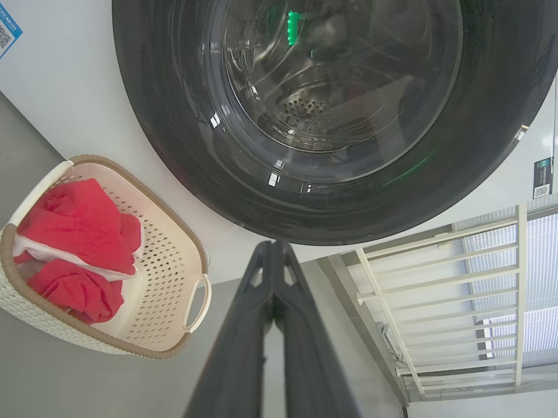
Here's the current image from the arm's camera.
Tell me the distance from the camera to the spot at pixel column 61, row 348. (Unit: cm) Answer in a sentence.
It's 38.7 cm away.
Am I right that the spot at pixel column 200, row 138 is closer to the camera than the spot at pixel column 475, row 28, or not?
no
How big is the depth gap between the spot at pixel column 31, row 158 and the spot at pixel column 3, row 21, in cm? Tell me briefly.
6.3 cm, approximately.
Which object lies further away from the lens, the spot at pixel column 208, row 334 or the spot at pixel column 21, row 100? Answer in a sentence.
That would be the spot at pixel column 208, row 334.
